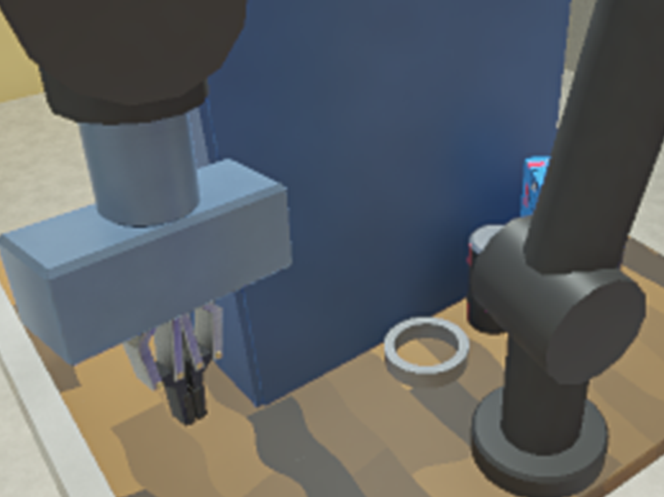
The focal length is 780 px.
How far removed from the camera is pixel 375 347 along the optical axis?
3.033ft

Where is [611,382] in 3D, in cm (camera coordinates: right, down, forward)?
(31.7, 15.3, 83.9)

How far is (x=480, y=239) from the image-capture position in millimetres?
881

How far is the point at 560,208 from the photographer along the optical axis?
23.31 inches

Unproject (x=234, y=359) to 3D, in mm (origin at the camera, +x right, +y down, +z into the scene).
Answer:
(-101, 122, 857)

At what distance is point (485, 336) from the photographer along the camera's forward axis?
0.923 m

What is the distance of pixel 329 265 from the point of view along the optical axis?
82.2 centimetres

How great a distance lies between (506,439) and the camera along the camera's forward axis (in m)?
0.740

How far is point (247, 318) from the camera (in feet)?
2.607

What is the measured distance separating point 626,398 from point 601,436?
10.7 cm

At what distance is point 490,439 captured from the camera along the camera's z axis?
743 millimetres

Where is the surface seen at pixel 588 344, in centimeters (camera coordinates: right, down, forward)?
(21.3, 8.0, 61.8)

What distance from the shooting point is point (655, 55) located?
520 mm

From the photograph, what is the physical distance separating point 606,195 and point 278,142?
29.9 cm
